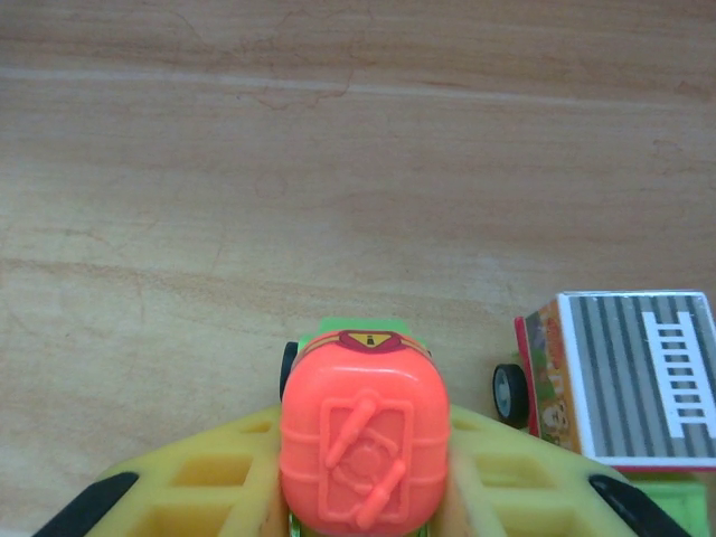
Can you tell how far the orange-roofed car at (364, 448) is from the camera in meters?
0.065 m
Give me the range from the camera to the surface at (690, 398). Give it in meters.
0.070 m
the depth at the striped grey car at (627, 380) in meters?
0.072 m
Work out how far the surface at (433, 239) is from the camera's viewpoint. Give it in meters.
0.121 m
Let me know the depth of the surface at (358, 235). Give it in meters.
0.123 m
